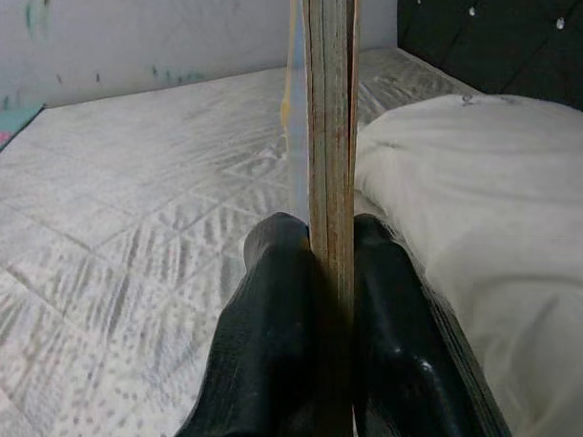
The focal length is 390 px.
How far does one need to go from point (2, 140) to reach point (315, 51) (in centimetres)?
135.5

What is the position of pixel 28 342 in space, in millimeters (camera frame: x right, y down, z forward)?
(-348, 163, 510)

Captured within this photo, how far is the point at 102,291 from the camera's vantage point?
1.853 feet

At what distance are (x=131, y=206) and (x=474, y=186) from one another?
1.994 ft

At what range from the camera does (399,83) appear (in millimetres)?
1085

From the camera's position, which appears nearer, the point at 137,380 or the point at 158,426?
the point at 158,426

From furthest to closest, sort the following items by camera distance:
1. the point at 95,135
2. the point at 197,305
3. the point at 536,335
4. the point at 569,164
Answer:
the point at 95,135 > the point at 197,305 > the point at 569,164 > the point at 536,335

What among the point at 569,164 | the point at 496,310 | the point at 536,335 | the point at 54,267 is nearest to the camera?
the point at 536,335

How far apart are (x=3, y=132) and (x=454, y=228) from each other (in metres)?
1.33

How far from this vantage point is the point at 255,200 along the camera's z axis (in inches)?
27.89

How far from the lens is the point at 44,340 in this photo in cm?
50.7

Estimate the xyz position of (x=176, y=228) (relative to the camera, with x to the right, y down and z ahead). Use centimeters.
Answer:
(-19.8, 1.7, 66.6)

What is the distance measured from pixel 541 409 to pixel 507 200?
18.7cm

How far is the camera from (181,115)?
1.10m

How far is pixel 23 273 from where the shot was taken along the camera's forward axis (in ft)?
2.05

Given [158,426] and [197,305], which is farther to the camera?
[197,305]

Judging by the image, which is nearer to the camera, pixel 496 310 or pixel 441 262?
pixel 496 310

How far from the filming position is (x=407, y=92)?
1.03 m

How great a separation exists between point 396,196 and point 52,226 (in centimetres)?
62.9

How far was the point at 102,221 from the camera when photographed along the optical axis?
71.5cm

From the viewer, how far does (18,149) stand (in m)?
1.06

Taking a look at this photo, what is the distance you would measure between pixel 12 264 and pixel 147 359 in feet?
1.19

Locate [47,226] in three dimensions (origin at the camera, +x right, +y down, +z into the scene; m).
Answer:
(-0.463, 0.015, 0.726)
